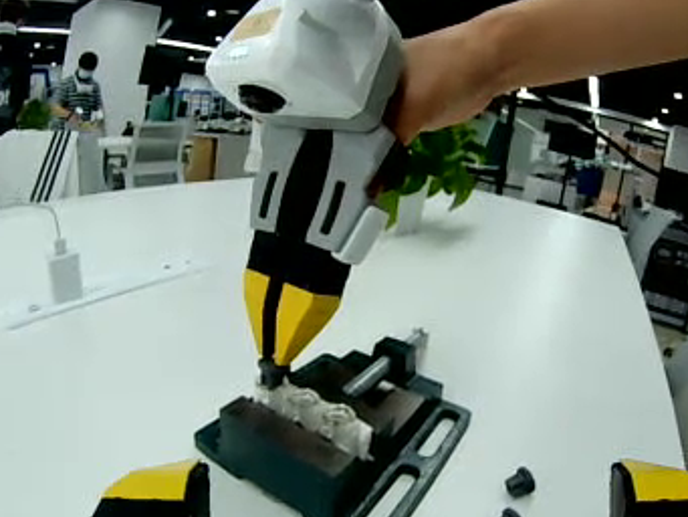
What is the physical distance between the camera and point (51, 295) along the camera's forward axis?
41.6cm

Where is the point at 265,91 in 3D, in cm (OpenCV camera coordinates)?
(-3.5, -7.1, 17.2)

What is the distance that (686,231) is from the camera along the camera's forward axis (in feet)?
7.329

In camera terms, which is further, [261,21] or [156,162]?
[156,162]

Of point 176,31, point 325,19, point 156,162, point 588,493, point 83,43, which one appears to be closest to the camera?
point 325,19

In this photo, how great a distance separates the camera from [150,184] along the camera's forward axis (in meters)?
3.091

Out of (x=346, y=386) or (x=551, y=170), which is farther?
(x=551, y=170)

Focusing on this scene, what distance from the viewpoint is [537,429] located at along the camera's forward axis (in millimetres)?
293

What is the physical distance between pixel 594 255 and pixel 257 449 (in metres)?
1.026

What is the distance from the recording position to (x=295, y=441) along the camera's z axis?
205 mm

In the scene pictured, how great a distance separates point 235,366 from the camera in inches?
13.58

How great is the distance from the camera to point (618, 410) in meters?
0.316

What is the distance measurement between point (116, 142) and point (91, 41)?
2964mm

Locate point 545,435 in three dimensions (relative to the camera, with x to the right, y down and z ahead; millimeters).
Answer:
(155, 137, 284)

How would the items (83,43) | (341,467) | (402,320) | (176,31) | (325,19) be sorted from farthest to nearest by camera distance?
(176,31), (83,43), (402,320), (341,467), (325,19)

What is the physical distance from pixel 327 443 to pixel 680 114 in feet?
24.028

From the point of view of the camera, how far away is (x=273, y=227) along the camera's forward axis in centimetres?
22.7

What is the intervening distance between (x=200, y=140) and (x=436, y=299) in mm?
4876

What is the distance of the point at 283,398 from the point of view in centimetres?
22.8

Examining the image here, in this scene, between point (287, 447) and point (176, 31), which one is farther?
point (176, 31)

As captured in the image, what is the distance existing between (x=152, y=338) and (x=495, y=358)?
339 mm

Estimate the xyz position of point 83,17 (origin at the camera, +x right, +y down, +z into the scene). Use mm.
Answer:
(-3733, -3360, 4414)

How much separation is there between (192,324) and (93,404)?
15.3 cm
